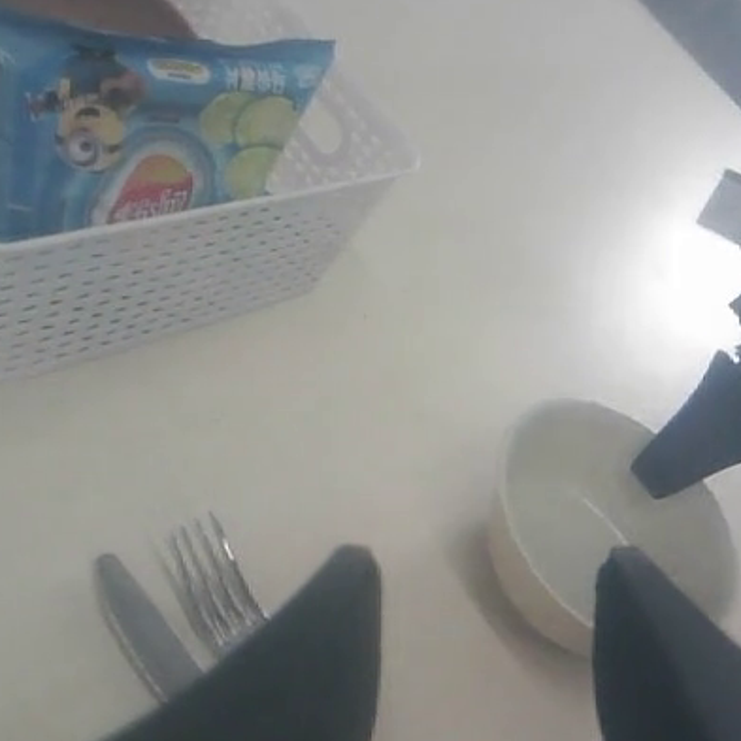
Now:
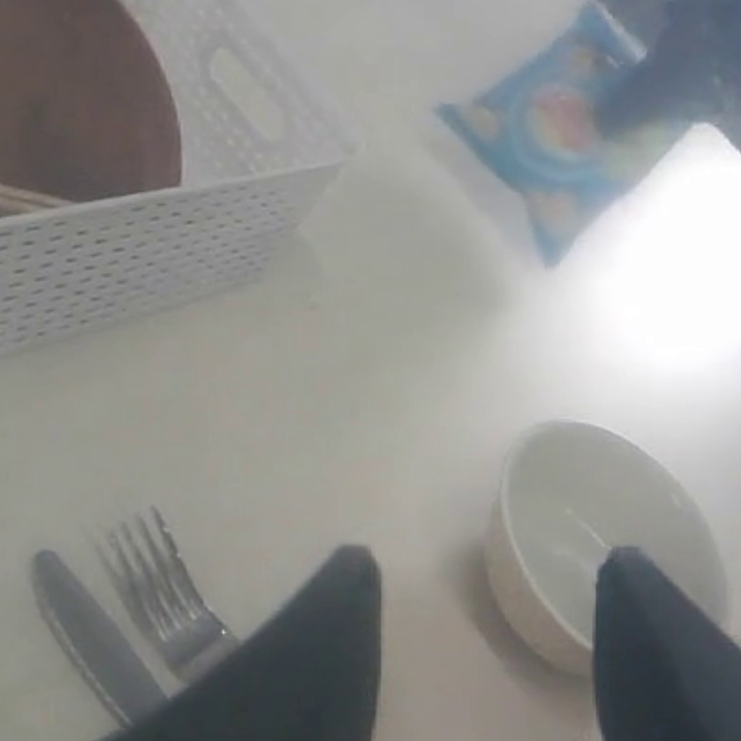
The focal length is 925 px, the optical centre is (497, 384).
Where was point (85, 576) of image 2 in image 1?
[146, 579]
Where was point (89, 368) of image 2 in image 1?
[150, 376]
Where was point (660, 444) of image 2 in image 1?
hidden
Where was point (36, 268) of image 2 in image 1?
[104, 280]
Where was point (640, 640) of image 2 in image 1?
on the gripper
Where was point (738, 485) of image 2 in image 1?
out of view
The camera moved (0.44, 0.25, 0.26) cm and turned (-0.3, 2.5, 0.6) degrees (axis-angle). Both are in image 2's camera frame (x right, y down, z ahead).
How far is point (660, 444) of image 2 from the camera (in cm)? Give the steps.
Same point in image 1: hidden, so can't triangulate
Estimated depth ~ 58.4 cm
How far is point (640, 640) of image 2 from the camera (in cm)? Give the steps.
Same point in image 1: it moves with the camera, so can't triangulate
Estimated depth ~ 9.6 cm
